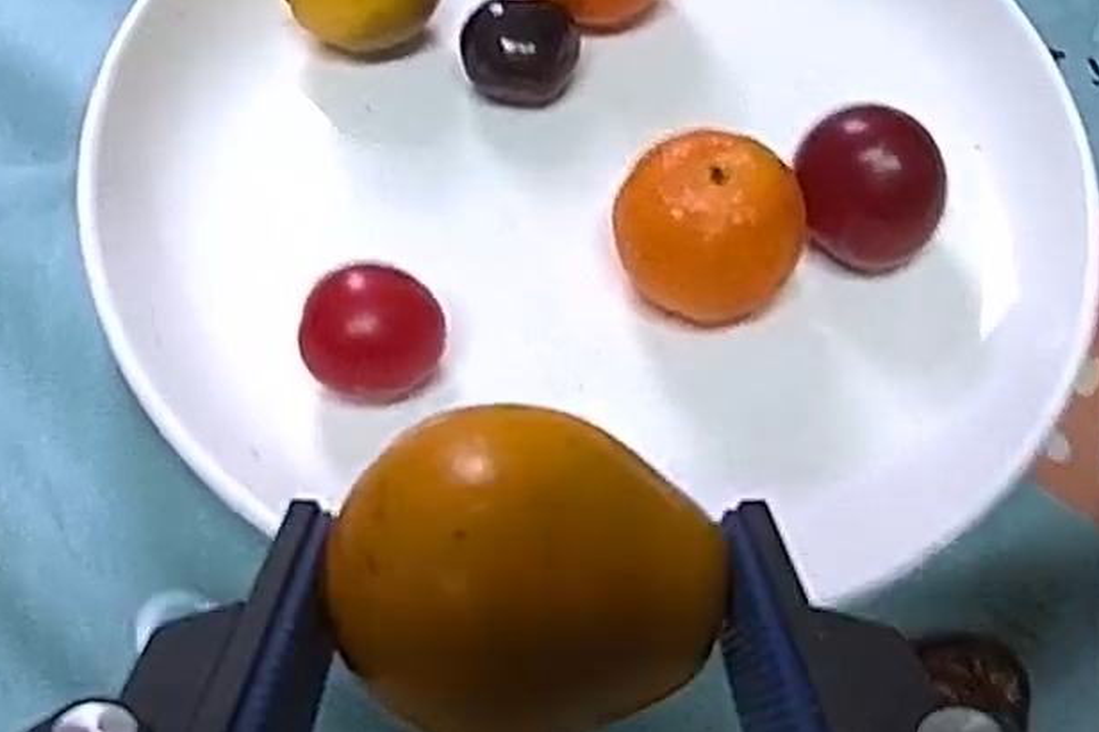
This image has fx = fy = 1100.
Would the NumPy slice img[:, :img.shape[1] // 2] include the part of the white plate at (239, 165)?
a: yes b: no
=> a: yes
Turning the image 90 degrees counterclockwise, in which half would the white plate at (239, 165) land, bottom or top?
a: top b: bottom
=> b: bottom
